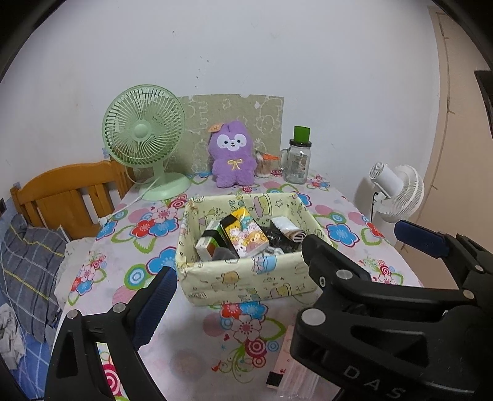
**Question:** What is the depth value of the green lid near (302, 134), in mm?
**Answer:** 525 mm

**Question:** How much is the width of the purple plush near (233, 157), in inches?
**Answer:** 5.0 in

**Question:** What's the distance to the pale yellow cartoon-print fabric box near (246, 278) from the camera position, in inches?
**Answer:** 8.2 in

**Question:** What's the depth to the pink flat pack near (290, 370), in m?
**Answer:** 0.157 m

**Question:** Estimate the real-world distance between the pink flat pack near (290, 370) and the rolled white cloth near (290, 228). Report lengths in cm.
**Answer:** 21.1 cm

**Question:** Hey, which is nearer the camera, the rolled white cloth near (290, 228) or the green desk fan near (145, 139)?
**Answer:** The rolled white cloth

